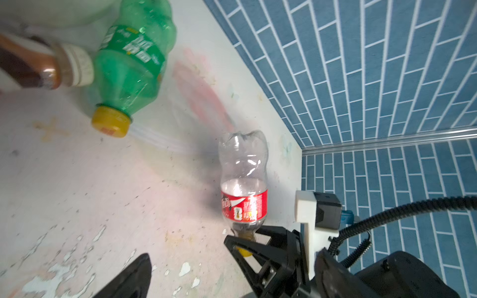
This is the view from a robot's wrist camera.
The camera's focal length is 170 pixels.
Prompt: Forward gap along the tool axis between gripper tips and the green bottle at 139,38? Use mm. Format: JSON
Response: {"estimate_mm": 141}

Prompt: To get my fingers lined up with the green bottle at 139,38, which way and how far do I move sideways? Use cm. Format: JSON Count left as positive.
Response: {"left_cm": 9.0}

